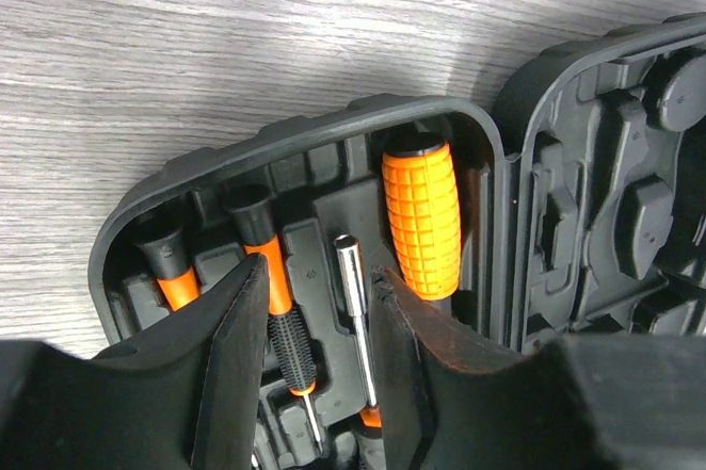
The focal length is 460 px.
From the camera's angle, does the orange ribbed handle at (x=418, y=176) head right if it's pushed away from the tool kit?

No.

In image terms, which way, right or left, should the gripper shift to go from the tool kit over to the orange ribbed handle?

Left.

